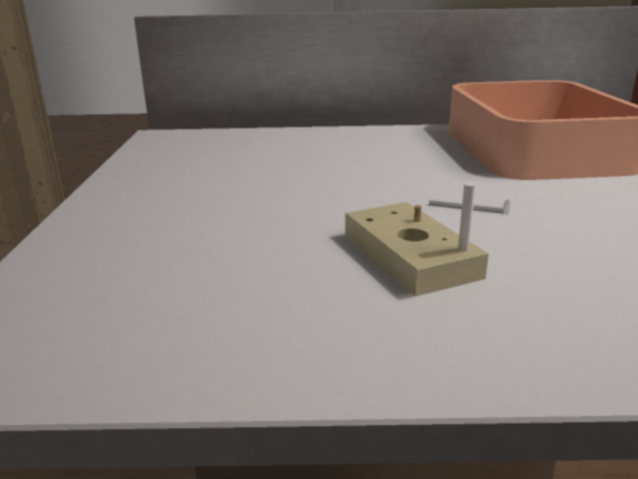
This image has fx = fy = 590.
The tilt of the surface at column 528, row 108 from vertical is 0°.
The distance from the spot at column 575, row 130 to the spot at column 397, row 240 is 282 mm.
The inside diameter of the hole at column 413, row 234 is 24 mm.
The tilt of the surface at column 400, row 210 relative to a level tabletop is 1°.
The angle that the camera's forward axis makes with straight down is 65°.
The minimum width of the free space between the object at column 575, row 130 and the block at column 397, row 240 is 171 mm.
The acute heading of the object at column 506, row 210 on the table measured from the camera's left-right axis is 19°.
